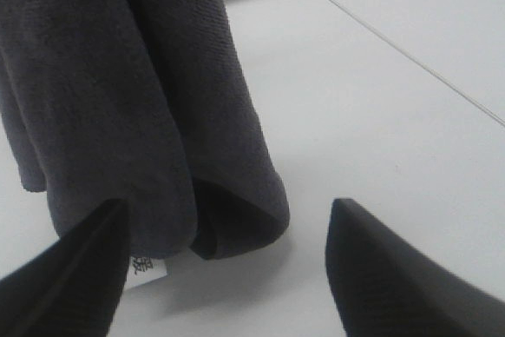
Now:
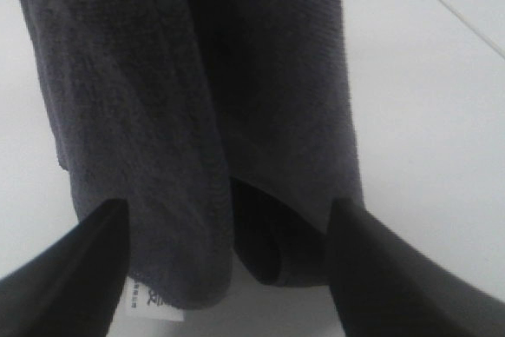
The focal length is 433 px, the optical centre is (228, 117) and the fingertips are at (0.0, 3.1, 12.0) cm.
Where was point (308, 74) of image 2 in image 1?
[210, 74]
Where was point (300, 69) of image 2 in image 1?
[203, 71]
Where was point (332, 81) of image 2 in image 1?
[227, 77]
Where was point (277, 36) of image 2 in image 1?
[184, 50]
